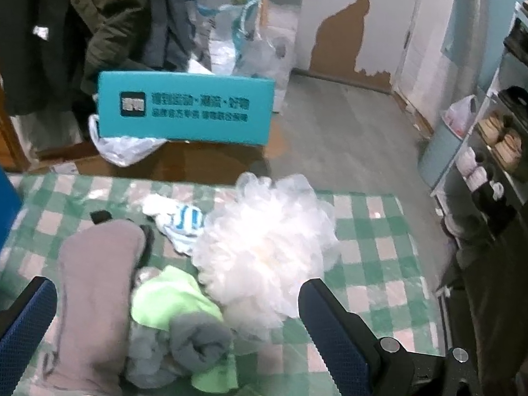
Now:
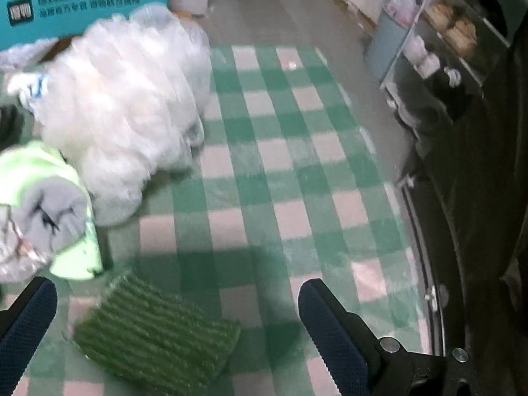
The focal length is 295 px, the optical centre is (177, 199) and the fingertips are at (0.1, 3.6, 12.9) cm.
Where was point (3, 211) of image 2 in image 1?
[152, 333]
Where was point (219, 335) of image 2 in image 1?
out of view
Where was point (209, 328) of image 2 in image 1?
out of view
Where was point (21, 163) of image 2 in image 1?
[169, 293]
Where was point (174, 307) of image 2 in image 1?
out of view
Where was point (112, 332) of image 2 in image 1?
out of view
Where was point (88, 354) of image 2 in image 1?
out of view
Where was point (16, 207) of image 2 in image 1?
[166, 332]
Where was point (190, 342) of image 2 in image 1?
out of view
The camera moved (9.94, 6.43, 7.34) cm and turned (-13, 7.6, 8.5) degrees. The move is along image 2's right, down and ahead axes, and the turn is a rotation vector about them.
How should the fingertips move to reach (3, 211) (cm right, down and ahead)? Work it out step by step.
Match in image 1: (152, 333)
Lens distortion: too large to triangulate
Depth: about 21.7 cm
Right of the camera: about -14.7 cm
Down from the camera: about 1.0 cm
From the fingertips = (right, down, depth) - fingertips = (-14.7, 1.0, 21.7) - (0.1, 3.6, 12.9) = (-14.8, -2.6, 8.8) cm
If I closed now, would that point be between the fingertips? no
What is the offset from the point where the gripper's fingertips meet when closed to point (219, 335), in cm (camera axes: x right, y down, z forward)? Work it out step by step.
Match in image 1: out of view, so can't triangulate
Depth: about 19.2 cm
Right of the camera: about 2.9 cm
Down from the camera: about 9.7 cm
From the fingertips = (right, down, depth) - fingertips = (2.9, 9.7, 19.2) - (0.1, 3.6, 12.9) = (2.8, 6.1, 6.3) cm
If I closed now, would that point be between the fingertips? no
